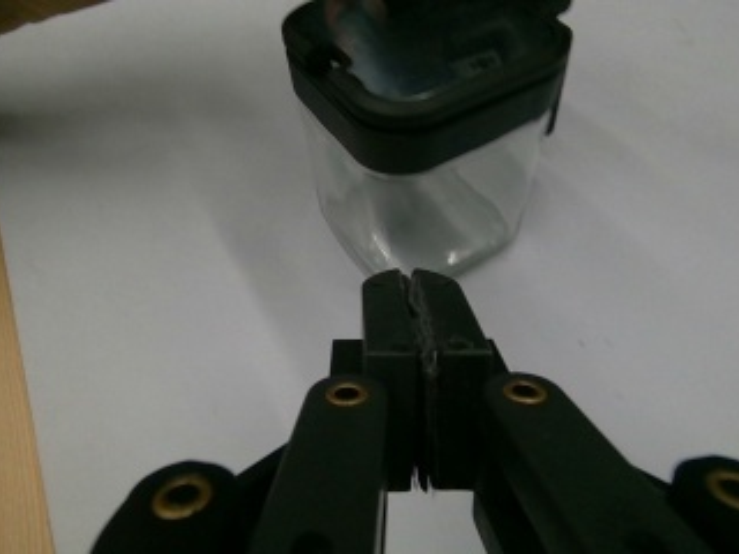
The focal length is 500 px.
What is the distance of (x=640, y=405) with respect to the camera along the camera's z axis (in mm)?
170

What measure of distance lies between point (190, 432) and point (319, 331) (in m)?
0.058

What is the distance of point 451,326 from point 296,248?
150 mm

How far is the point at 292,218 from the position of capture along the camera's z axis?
23.1 cm

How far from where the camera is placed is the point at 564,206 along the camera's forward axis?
22.4 cm

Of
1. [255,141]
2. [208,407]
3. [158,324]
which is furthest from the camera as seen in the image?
[255,141]

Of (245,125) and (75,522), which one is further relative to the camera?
(245,125)

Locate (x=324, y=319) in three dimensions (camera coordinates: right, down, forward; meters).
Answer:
(-0.018, 0.017, 0.197)

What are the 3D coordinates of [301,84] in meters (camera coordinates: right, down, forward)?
(-0.022, -0.063, 0.162)

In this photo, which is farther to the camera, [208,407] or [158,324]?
[158,324]

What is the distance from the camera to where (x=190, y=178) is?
25.0 centimetres

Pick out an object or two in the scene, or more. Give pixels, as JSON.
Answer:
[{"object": "clear jar", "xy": [426, 128]}]

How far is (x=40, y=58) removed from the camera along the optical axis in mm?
325

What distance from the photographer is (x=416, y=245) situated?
188 mm

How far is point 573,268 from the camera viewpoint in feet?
0.670

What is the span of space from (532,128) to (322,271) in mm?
99

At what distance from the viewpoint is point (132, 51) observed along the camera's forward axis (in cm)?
32.3

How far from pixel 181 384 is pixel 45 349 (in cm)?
6.2
